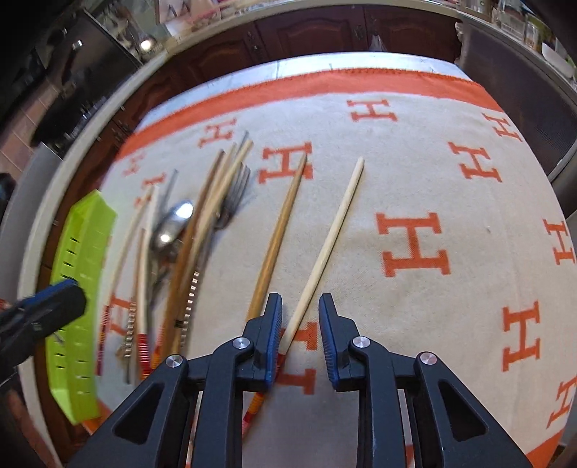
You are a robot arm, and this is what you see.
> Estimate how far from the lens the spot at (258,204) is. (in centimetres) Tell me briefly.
Approximately 17.0 centimetres.
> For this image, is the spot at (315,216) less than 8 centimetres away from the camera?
Nope
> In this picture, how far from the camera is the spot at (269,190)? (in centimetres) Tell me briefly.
Somewhere near 17.2 centimetres.
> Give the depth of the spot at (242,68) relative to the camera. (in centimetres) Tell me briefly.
That's 61.3 centimetres.
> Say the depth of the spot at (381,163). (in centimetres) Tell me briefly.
Close to 15.9 centimetres.
